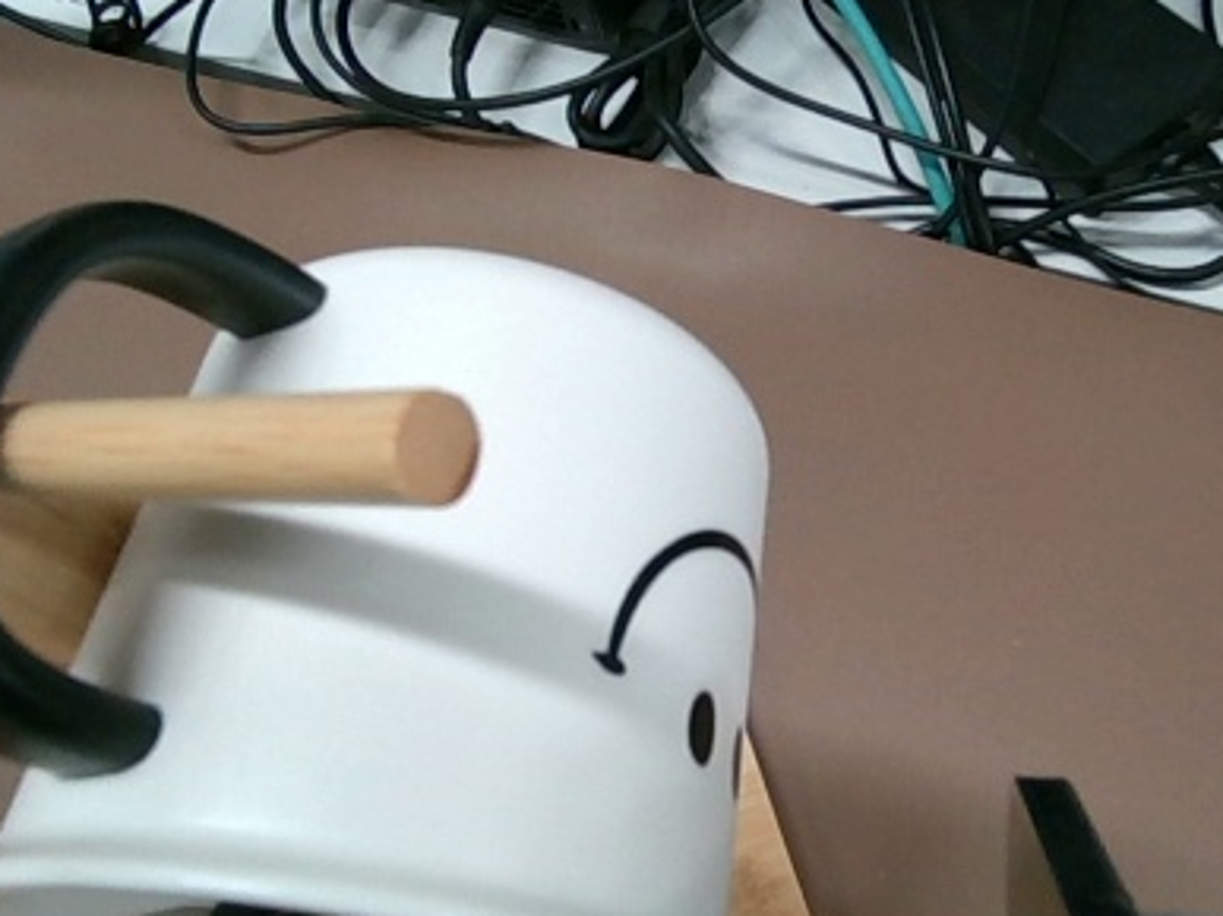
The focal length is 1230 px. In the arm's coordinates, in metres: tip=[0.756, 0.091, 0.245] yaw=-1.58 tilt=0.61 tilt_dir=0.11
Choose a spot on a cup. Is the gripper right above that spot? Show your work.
Cup: pixel (453, 636)
Going straight down, the gripper lands at: (697, 858)
Offset right in the picture ≈ -0.021 m
Offset up in the picture ≈ 0.017 m
Picture right, in the arm's axes = (cos(yaw), sin(yaw)) = (cos(-1.58), sin(-1.58)) = (-0.009, -1.000)
Picture up, in the arm's axes = (-sin(yaw), cos(yaw)) = (1.000, -0.009)
Move = offset right * picture right + offset up * picture up = -0.021 * (-0.009, -1.000) + 0.017 * (1.000, -0.009) = (0.017, 0.021) m
New position = tip + move = (0.756, 0.091) + (0.017, 0.021) = (0.773, 0.112) m
Distance to move = sqrt(0.017^2 + 0.021^2) = 0.027 m
Lined up (within 0.02 m)? 0.027 >= 0.02, so no
